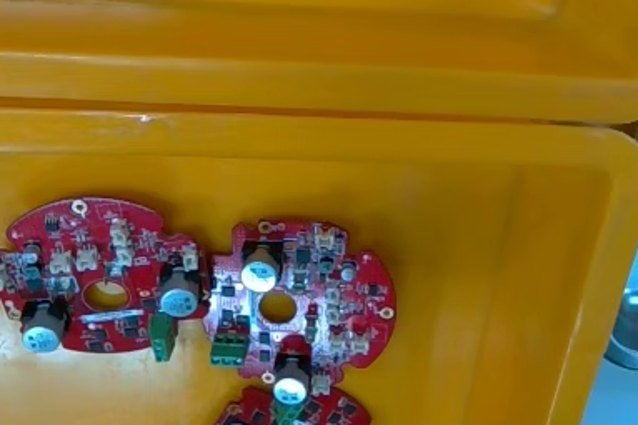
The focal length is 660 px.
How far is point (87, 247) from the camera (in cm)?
27.3
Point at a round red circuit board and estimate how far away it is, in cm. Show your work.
Pixel: (342, 307)
Opposite edges: (212, 291), (393, 319)
Span in pixels = sqrt((393 - 212)^2 + (319 - 291)^2) = 183 px
True span: about 8.4 cm
Depth = focal length * true span / span in pixels = 660 * 8.4 / 183 = 30.3 cm
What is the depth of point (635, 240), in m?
0.235
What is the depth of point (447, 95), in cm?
20.7
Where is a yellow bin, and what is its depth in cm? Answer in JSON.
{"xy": [508, 277], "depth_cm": 30.1}
